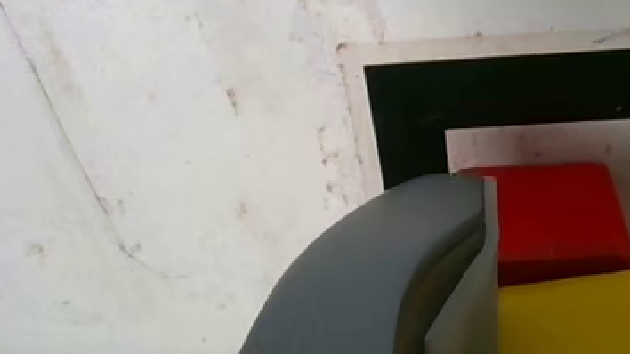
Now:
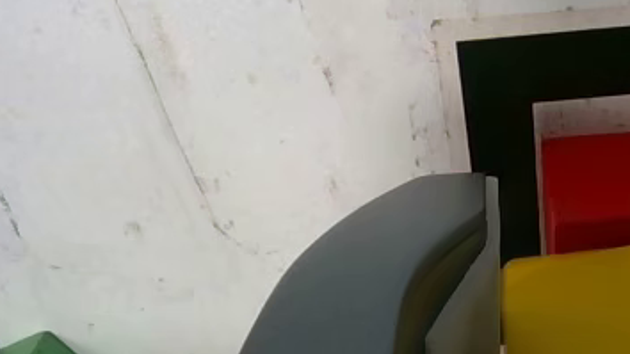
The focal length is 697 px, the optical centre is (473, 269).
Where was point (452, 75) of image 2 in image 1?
[361, 100]
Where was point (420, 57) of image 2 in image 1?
[327, 80]
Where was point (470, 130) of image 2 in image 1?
[382, 157]
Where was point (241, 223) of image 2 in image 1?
[148, 246]
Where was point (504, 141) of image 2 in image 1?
[418, 168]
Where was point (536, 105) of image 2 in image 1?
[449, 133]
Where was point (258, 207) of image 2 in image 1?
[166, 230]
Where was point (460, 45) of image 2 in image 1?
[367, 69]
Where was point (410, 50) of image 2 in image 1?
[316, 73]
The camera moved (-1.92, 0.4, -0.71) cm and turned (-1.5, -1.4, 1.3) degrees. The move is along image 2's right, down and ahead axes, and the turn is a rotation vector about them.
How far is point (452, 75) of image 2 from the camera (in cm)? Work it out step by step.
Match in image 1: (361, 100)
Lens distortion: small
Corrected for the turn = (361, 100) rotated by (1.5, 1.4, -1.3) degrees = (374, 84)
Shift in x = 374 − 452 = -78 px
Pixels from centre = 374 − 473 = -99 px
Depth = (focal length × move right − pixels from centre × move ahead) / shift = (697 × (-1.92) − (-99) × (-0.71)) / (-78) = (-1338.24 − 70.29) / (-78) = -1408.53 / (-78) = 18.1 cm
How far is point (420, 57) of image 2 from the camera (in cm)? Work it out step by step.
Match in image 1: (327, 80)
Lens distortion: small
Corrected for the turn = (327, 80) rotated by (1.5, 1.4, -1.3) degrees = (339, 64)
Shift in x = 339 − 420 = -81 px
Pixels from centre = 339 − 473 = -134 px
Depth = (focal length × move right − pixels from centre × move ahead) / shift = (697 × (-1.92) − (-134) × (-0.71)) / (-81) = (-1338.24 − 95.14) / (-81) = -1433.38 / (-81) = 17.7 cm
